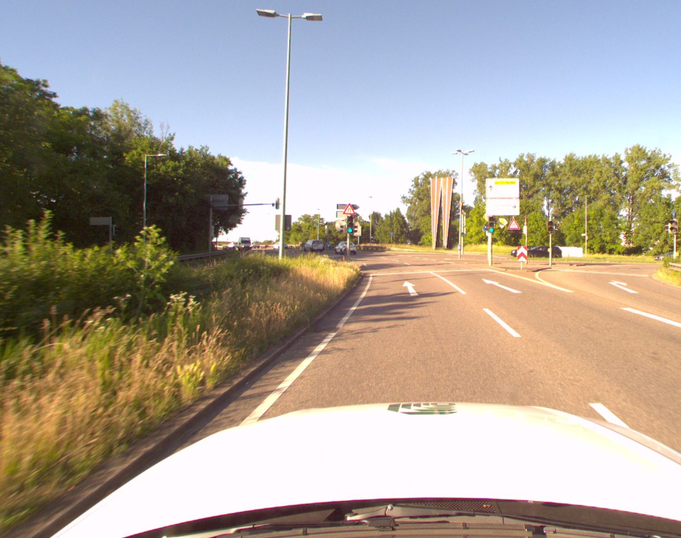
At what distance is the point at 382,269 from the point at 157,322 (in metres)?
20.8

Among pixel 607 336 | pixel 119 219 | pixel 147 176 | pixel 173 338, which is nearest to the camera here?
pixel 173 338

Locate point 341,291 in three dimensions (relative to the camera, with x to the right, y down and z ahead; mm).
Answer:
(148, 692, 13437)

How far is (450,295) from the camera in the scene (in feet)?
39.7

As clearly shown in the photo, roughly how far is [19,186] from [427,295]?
2135 cm

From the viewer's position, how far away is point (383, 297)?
12583 mm

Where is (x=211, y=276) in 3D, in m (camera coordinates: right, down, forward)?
(-2.58, 0.13, 9.30)

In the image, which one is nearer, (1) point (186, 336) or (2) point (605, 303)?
(1) point (186, 336)

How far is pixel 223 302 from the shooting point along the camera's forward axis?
7207mm

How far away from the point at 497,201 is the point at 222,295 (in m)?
22.7

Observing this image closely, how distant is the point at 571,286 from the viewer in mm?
13275

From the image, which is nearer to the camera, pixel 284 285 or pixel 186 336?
pixel 186 336

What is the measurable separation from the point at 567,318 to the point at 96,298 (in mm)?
7911

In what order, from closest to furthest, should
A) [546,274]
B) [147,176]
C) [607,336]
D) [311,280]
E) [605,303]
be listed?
[607,336], [605,303], [311,280], [546,274], [147,176]

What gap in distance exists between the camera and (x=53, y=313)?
17.5 feet

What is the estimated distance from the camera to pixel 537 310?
29.2 feet

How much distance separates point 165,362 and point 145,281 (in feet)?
6.82

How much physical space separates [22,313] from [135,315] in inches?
57.6

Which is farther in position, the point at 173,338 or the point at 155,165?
the point at 155,165

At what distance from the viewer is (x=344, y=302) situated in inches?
467

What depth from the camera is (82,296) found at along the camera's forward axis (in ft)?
19.6

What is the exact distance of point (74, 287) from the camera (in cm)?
584

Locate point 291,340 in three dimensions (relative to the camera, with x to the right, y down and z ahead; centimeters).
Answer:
(-73, 113, 705)
